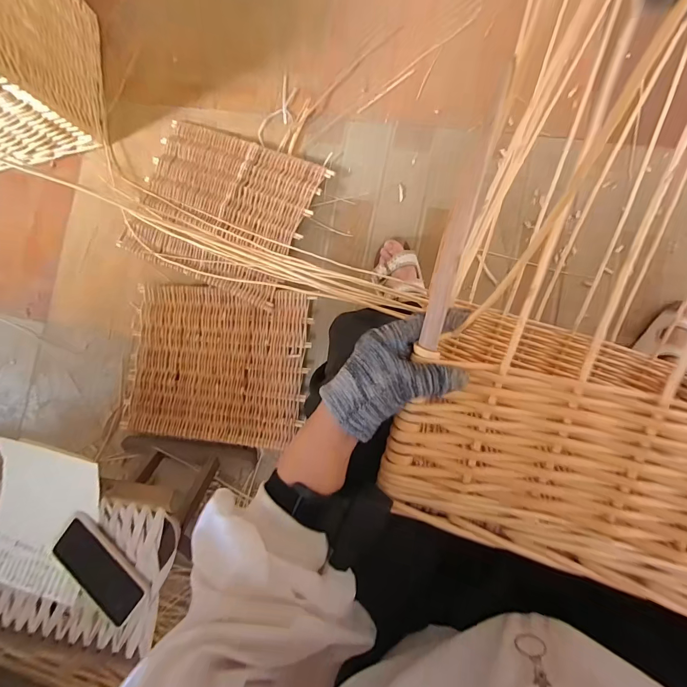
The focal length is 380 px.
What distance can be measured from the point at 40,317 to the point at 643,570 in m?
1.222

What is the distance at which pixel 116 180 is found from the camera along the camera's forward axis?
0.906m

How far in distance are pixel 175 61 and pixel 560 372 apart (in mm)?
1078

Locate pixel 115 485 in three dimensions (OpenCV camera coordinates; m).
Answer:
(-0.334, 0.209, 0.556)

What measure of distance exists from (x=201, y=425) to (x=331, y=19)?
37.24 inches

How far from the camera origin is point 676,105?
503 mm

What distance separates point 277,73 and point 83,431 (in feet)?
3.068

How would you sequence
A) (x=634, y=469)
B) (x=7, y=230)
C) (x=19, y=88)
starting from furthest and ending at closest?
1. (x=7, y=230)
2. (x=19, y=88)
3. (x=634, y=469)

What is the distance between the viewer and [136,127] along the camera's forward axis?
92.3cm

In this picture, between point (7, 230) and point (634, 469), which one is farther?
point (7, 230)

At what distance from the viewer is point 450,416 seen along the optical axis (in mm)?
320

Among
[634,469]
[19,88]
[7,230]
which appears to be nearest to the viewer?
[634,469]

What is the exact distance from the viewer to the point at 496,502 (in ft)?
1.076

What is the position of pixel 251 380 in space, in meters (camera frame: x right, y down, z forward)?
(-0.201, 0.080, 0.827)

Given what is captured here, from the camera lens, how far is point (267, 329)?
825 millimetres

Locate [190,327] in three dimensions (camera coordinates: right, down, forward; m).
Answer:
(-0.351, -0.037, 0.869)

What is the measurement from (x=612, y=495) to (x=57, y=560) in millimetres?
719

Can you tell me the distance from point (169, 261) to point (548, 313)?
0.778 m

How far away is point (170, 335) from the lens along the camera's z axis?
87.4 centimetres

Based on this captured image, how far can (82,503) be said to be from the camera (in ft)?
1.856

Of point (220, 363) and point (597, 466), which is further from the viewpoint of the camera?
point (220, 363)

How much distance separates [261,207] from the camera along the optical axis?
836 mm
